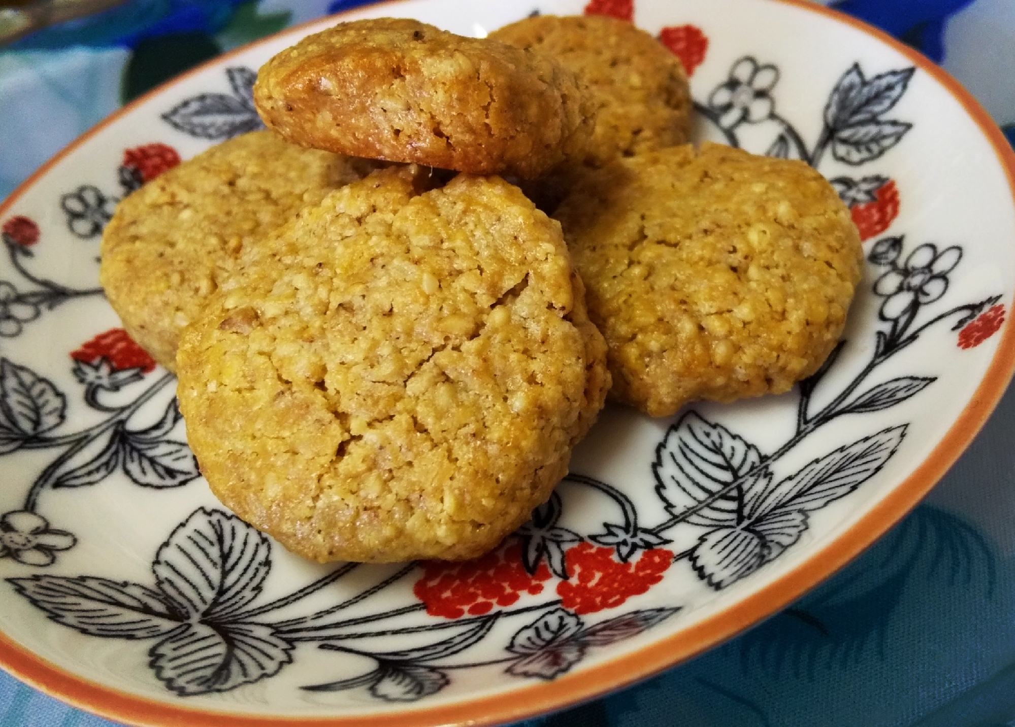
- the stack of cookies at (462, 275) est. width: 11.4 centimeters.
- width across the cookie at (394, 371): 5.9 centimeters.
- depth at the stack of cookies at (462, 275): 19.2 centimeters.
